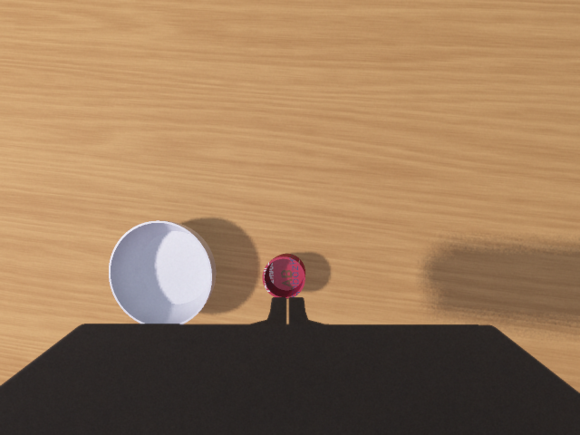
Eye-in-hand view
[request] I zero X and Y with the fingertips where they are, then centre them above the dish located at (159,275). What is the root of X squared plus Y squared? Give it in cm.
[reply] 9.8
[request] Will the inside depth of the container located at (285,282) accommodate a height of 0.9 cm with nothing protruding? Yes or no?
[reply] yes
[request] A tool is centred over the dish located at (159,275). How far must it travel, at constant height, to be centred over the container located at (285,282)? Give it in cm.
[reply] 8.6
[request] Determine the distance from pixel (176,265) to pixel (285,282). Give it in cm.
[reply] 8.6
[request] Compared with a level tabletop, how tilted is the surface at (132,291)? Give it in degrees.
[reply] 69
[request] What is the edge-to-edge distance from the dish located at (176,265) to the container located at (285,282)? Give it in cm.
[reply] 3.4
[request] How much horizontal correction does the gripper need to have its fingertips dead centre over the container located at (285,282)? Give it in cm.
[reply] 1.2
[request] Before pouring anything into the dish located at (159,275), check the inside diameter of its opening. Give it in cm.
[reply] 7.3
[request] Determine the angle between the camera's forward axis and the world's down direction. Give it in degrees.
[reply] 7
